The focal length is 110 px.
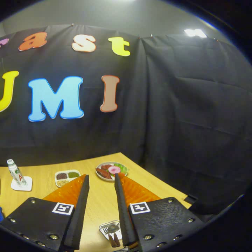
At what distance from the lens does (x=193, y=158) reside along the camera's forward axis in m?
0.694

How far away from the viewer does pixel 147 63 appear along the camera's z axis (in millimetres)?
898

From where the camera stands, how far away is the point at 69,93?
0.627 metres

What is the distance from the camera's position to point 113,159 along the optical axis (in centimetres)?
83.1

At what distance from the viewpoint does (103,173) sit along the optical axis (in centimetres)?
58.6

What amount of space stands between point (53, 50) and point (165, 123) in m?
1.012

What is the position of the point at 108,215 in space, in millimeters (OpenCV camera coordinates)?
(-44, 403, 313)

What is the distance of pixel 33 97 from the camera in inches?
19.26

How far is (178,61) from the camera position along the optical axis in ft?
2.283

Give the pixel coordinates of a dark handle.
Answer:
(116, 240)

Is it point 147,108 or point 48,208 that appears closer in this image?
point 48,208

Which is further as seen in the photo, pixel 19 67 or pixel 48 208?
pixel 19 67

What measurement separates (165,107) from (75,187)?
872mm

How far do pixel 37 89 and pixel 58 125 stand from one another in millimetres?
301

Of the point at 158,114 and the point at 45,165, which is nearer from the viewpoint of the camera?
the point at 45,165

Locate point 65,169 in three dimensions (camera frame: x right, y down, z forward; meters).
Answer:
(-0.362, 0.316, 0.592)

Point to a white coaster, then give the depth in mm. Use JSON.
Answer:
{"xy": [22, 184], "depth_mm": 320}

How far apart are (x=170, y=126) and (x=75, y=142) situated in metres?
0.706

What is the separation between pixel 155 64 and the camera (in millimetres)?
842
